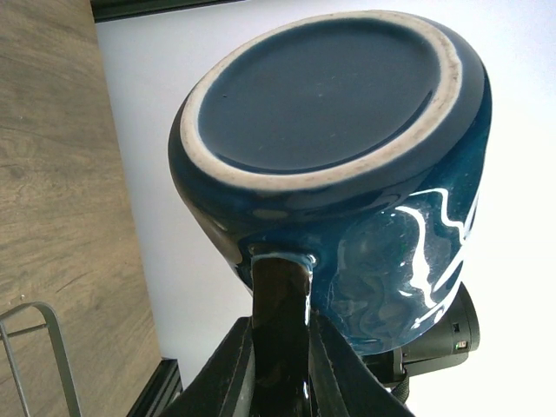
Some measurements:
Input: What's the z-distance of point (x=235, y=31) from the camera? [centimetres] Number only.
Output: 64.5
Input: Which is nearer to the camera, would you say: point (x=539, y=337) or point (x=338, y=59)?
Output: point (x=338, y=59)
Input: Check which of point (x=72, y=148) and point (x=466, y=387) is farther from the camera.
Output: point (x=466, y=387)
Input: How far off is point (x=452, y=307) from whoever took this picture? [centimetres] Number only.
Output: 22.7
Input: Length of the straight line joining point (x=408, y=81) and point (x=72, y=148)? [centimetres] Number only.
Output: 52.9
